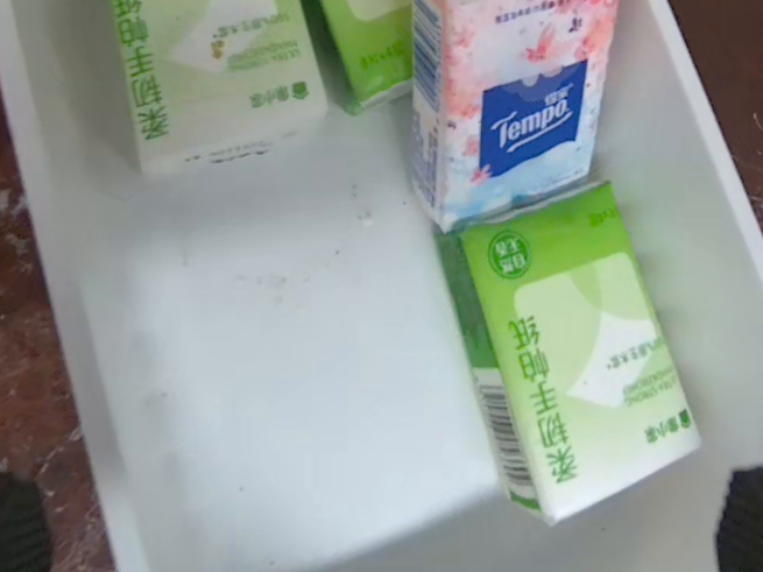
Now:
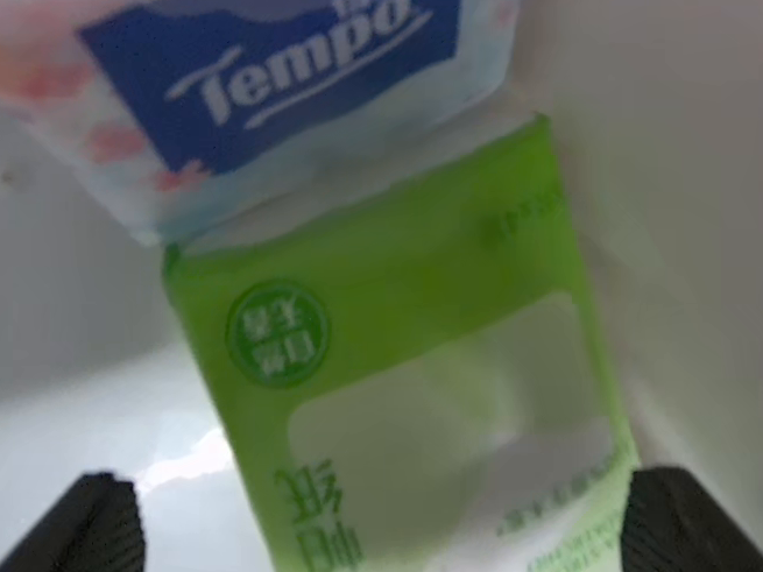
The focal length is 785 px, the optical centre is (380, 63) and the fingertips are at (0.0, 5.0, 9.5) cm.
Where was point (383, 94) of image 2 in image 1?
[549, 152]
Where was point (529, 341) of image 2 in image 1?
[613, 273]
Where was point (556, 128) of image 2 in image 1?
[613, 188]
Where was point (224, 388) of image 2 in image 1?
[485, 279]
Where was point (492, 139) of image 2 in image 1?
[587, 188]
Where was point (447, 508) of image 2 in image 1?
[584, 350]
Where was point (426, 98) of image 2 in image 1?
[562, 166]
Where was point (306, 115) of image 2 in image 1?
[525, 153]
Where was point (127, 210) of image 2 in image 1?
[456, 191]
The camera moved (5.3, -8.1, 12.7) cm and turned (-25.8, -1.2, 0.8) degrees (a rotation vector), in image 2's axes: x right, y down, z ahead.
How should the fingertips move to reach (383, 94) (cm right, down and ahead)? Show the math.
Same point in image 1: (549, 152)
Lens distortion: small
With the camera's turn undone = (549, 152) rotated by (25.8, 1.2, -0.8) degrees = (575, -216)
Parallax in y = -216 - 94 = -310 px
Pixels from centre = -216 - 63 = -279 px
Depth = (focal length * move down - pixels from centre * move ahead) / parallax = (785 * (-8.1) - (-279) * 12.7) / (-310) = (-6358.5 - (-3543.3)) / (-310) = -2815.2 / (-310) = 9.1 cm
Right of the camera = (x - centre x) * depth / focal length = (383 - 380) * 9.1 / 785 = 0.0 cm
Down from the camera = (y - centre y) * depth / focal length = (94 - 63) * 9.1 / 785 = 0.4 cm
From the fingertips = (right, down, depth) - fingertips = (0.0, 0.4, 9.1) - (0.0, 5.0, 9.5) = (0.0, -4.6, -0.4) cm
Is that point where the fingertips would close? no
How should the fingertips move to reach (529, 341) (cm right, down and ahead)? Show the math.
Same point in image 1: (613, 273)
Lens distortion: small
With the camera's turn undone = (613, 273) rotated by (25.8, 1.2, -0.8) degrees = (628, -90)
Parallax in y = -90 - 341 = -431 px
Pixels from centre = -90 - 63 = -153 px
Depth = (focal length * move down - pixels from centre * move ahead) / parallax = (785 * (-8.1) - (-153) * 12.7) / (-431) = (-6358.5 - (-1943.1)) / (-431) = -4415.4 / (-431) = 10.2 cm
Right of the camera: about 1.9 cm
Down from the camera: about 3.4 cm
From the fingertips = (right, down, depth) - fingertips = (1.9, 3.4, 10.2) - (0.0, 5.0, 9.5) = (1.9, -1.6, 0.7) cm
Is that point where the fingertips would close? maybe
